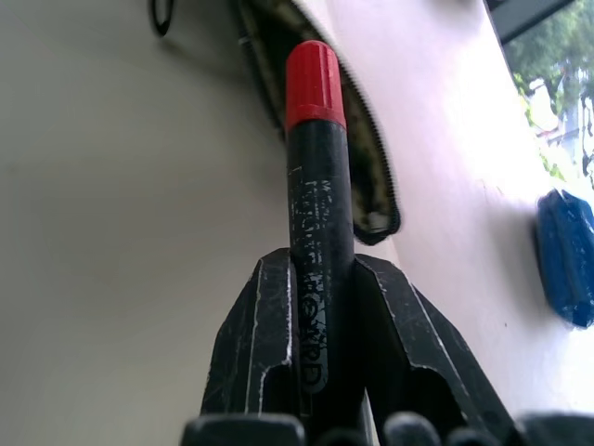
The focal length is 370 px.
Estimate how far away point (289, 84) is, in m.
0.110
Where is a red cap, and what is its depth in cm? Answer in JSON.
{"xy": [314, 95], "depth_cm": 10.3}
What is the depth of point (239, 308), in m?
0.068
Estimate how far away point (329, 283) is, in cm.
8.2
